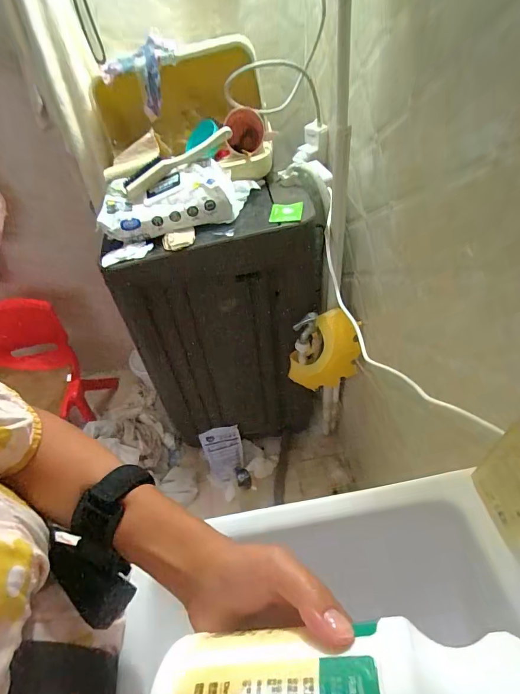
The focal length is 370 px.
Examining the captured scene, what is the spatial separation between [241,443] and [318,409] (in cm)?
29.0

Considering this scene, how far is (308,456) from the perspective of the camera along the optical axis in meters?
1.376

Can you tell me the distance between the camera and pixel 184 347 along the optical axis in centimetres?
105.1

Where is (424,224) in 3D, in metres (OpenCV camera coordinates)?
(0.260, -0.193, 0.588)

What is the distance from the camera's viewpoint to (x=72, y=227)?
3.662 ft

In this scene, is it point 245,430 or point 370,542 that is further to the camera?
point 245,430

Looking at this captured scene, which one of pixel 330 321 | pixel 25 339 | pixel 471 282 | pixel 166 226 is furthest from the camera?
pixel 25 339

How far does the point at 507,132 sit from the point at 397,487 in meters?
0.386

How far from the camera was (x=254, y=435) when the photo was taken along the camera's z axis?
1.327 meters

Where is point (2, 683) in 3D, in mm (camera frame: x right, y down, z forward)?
(-131, 171, 189)

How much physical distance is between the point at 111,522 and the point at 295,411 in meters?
1.037

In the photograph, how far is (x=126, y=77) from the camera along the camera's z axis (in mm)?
748

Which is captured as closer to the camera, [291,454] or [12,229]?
[12,229]

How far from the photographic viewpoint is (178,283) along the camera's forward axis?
0.853m

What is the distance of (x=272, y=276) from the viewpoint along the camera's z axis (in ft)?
2.789

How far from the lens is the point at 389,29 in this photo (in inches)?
23.27

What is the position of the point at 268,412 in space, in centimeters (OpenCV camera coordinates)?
(2.9, 22.3, 126.8)

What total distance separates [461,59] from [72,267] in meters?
1.144

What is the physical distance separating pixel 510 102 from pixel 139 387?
1.460m

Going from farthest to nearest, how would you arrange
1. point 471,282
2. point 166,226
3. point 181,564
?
1. point 166,226
2. point 471,282
3. point 181,564

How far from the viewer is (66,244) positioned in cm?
115.5

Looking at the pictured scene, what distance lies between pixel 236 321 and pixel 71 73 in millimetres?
680
